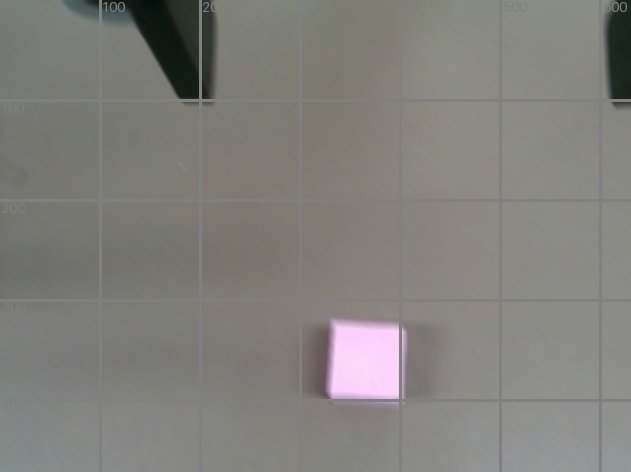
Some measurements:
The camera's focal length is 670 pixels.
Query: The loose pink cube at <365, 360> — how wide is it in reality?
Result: 62 mm
